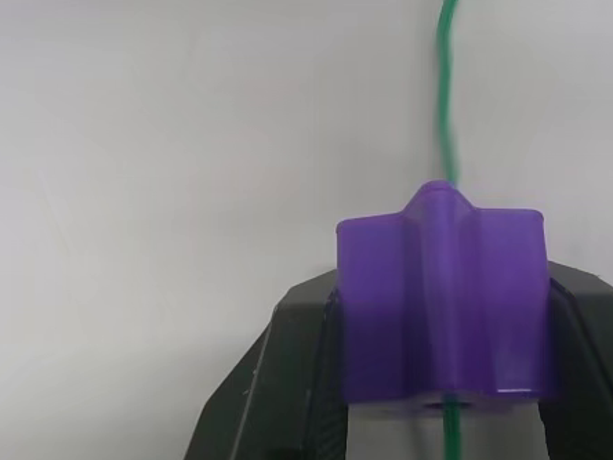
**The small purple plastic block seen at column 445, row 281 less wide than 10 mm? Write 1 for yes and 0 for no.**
0

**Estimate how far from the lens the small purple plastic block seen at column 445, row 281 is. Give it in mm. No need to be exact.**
74 mm.

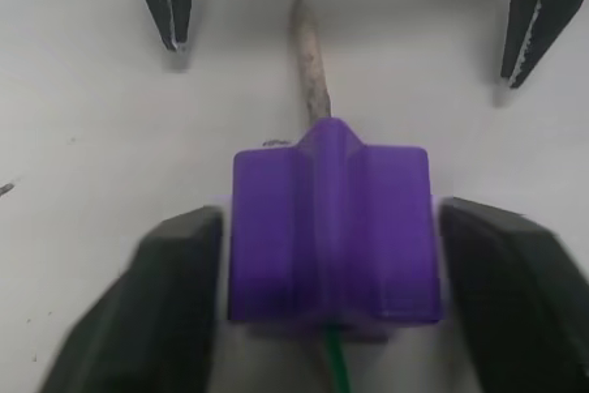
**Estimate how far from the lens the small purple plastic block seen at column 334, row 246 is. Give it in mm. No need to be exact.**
74 mm.

